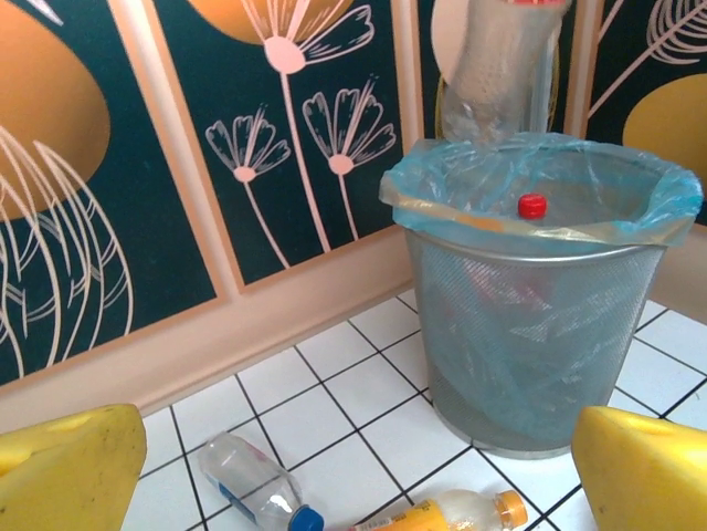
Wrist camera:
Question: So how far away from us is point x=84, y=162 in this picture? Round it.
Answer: About 49 cm.

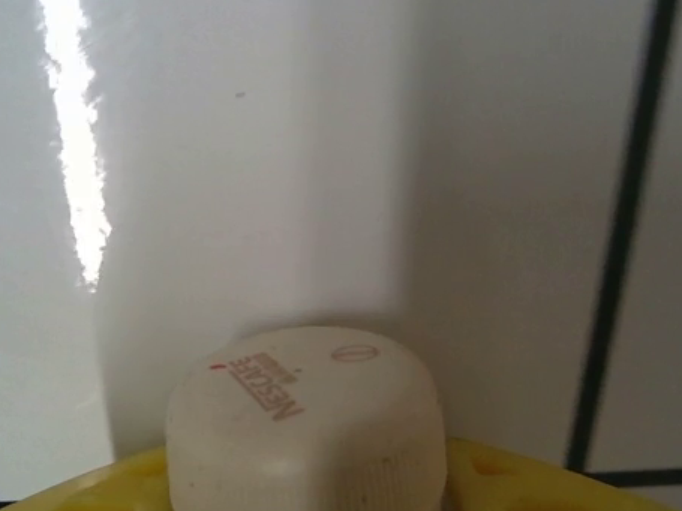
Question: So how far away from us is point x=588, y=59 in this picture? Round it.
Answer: About 8 cm.

